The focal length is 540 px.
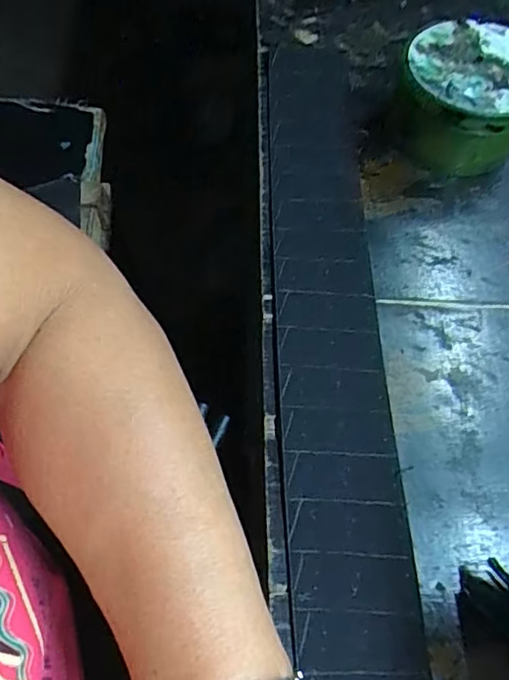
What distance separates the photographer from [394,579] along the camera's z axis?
0.884 feet

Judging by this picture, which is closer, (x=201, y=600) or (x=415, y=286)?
(x=201, y=600)

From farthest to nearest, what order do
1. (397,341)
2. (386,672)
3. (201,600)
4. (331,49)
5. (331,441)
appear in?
(331,49), (397,341), (331,441), (386,672), (201,600)

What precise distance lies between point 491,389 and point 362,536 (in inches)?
4.94

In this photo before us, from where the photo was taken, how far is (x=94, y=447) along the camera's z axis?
186 millimetres

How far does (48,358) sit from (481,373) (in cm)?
25.7

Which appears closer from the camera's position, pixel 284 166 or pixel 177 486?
pixel 177 486

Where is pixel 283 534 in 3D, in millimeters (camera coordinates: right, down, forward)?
(15, 103, 278)

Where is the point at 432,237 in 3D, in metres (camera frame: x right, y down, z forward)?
(0.120, -0.068, 0.390)

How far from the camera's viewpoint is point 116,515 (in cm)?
18.2

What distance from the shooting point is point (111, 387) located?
196mm

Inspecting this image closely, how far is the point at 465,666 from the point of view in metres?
0.255

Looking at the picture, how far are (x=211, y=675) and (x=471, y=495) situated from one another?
191mm

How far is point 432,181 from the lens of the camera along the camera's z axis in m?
0.415

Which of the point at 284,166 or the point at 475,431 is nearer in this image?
the point at 475,431

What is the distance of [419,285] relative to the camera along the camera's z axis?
36.8cm

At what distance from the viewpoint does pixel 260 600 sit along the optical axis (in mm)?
182

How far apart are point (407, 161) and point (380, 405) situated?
0.194m

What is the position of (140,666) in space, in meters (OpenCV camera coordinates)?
(-0.038, 0.110, 0.169)

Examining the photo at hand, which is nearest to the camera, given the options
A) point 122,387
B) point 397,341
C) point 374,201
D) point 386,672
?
point 122,387

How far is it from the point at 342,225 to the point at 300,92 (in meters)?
0.131

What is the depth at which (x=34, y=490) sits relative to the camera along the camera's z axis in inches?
7.94

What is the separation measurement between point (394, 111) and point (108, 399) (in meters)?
0.334
